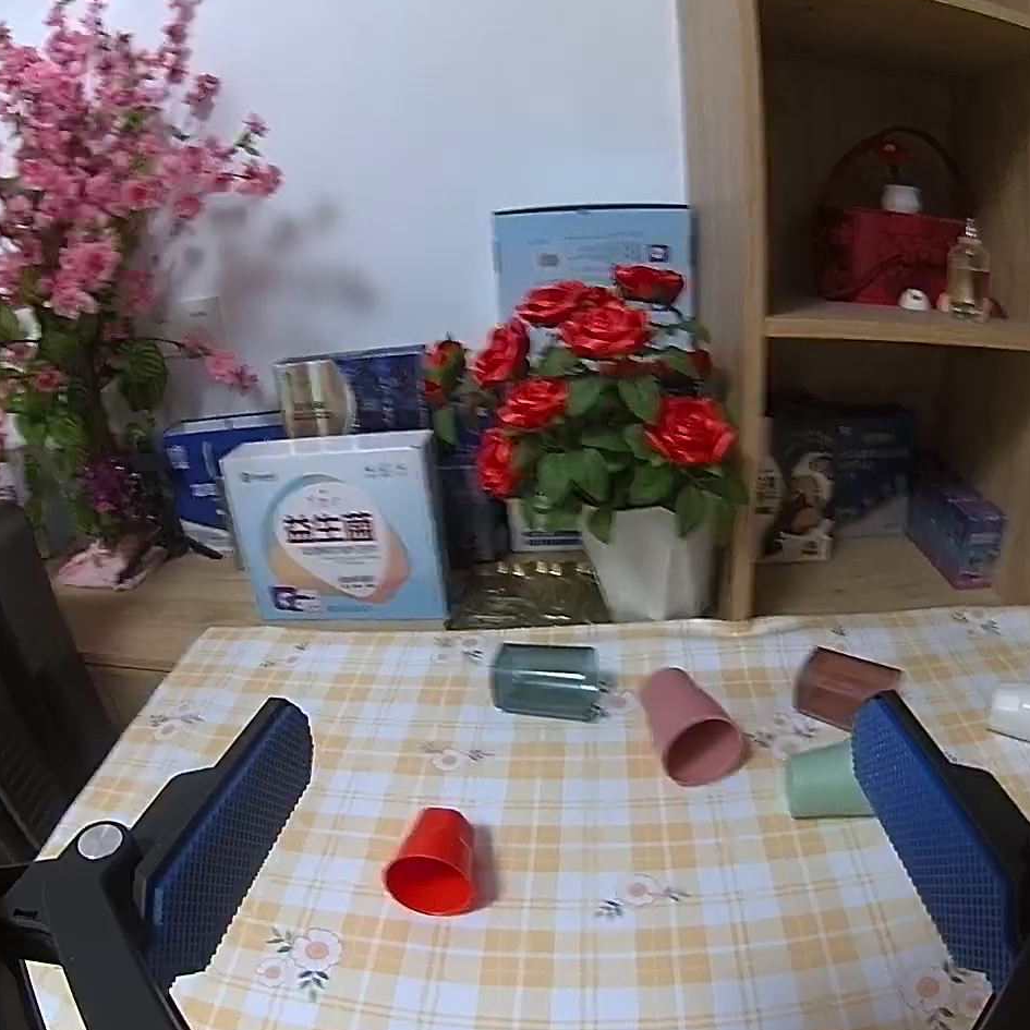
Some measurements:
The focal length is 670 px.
Which edge of the image, left or right, should be trimmed inward to remove the white cup at (1020, 709) while keeping the green cup at (821, 778)?
Right.

From the camera's view, which side of the white cup at (1020, 709) faces away from the red cup at (427, 876), left or right, so a sideways reach there won't hit the red cup at (427, 876)?
Right.

A pointer held at the green cup at (821, 778) should indicate the red cup at (427, 876). Which way in the image does it aim horizontally, left or right?
Left.

Scanning upward from the bottom edge of the image, which of the white cup at (1020, 709) or the red cup at (427, 876) do you hit last?
The white cup.

